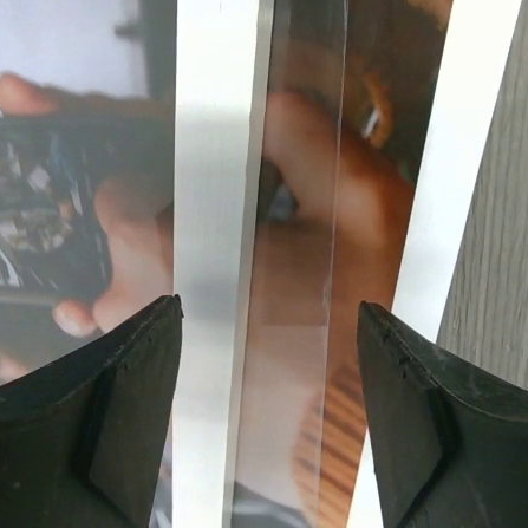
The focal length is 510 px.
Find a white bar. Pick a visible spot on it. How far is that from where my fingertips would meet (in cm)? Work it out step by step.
Where the fingertips would meet: at (267, 309), depth ≈ 14.9 cm
White bar: at (462, 88), depth ≈ 13.9 cm
Ahead = object depth − fingertip depth = 13.9 − 14.9 = -1.0 cm
Right of the fingertips ≈ 5.3 cm
Down from the fingertips ≈ -6.1 cm
Total distance = √(ahead² + right² + down²) = √((-1.0)² + 5.3² + (-6.1)²) = 8.1 cm
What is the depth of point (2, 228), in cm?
18.2
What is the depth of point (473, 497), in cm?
6.1
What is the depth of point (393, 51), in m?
0.14
